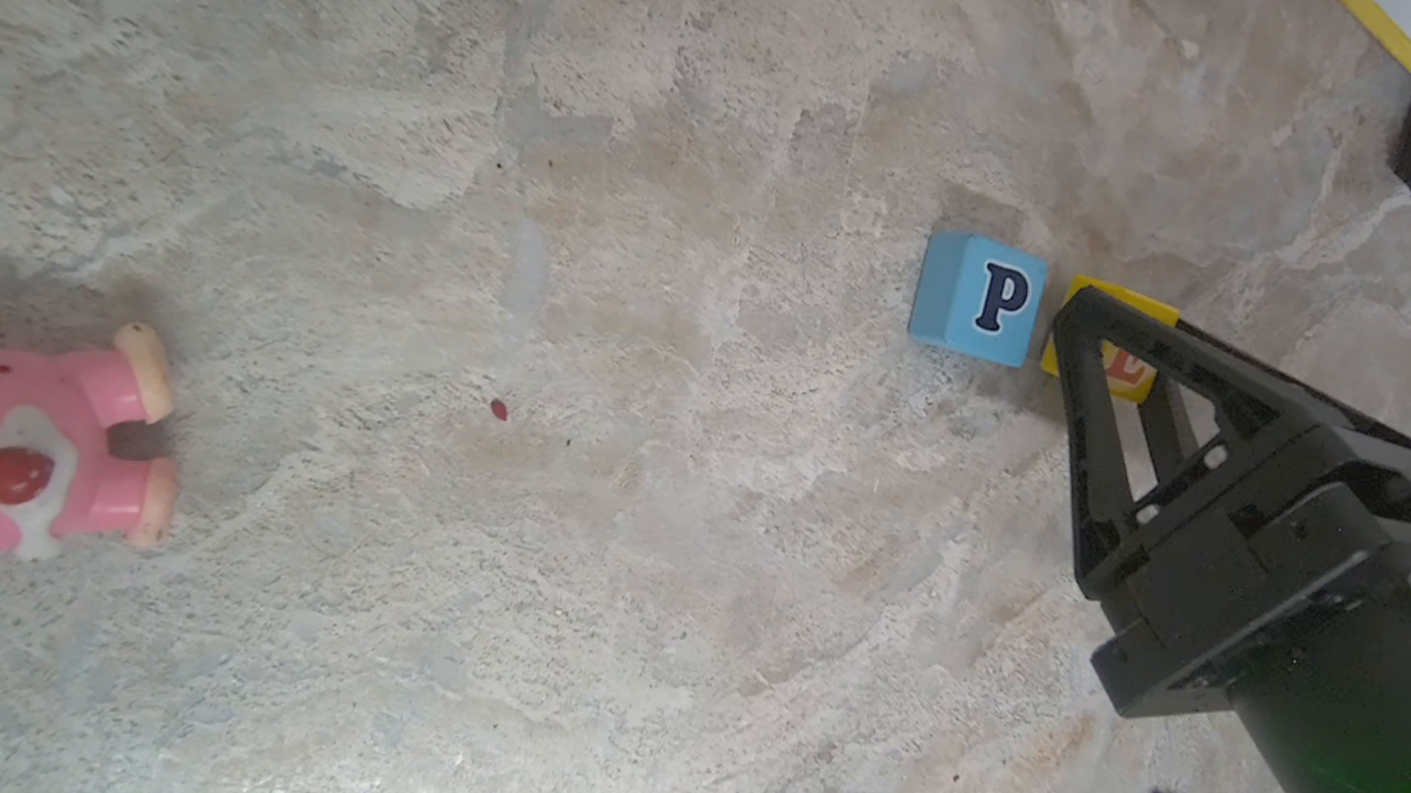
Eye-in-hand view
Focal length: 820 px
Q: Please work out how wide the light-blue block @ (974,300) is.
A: 33 millimetres
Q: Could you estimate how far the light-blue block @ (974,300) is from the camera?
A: 213 millimetres
